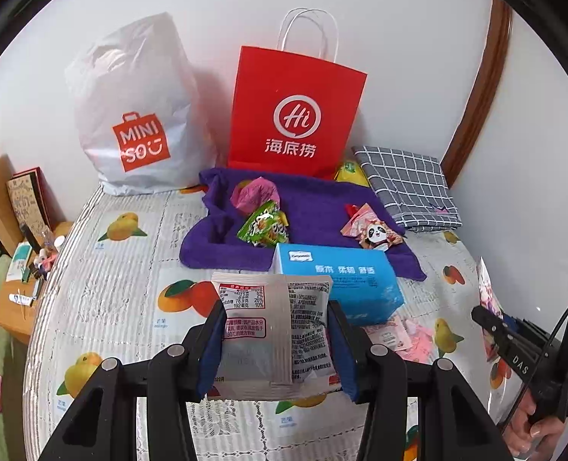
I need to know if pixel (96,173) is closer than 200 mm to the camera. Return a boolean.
False

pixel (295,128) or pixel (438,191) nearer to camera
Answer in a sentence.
Between pixel (295,128) and pixel (438,191), the lens is nearest to pixel (295,128).

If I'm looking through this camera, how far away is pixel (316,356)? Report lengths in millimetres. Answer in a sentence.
In camera coordinates, pixel (316,356) has a depth of 92 mm.

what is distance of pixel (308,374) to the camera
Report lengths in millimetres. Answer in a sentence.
The depth at pixel (308,374) is 87 mm.

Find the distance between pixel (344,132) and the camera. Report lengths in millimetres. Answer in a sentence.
Pixel (344,132) has a depth from the camera of 415 mm.

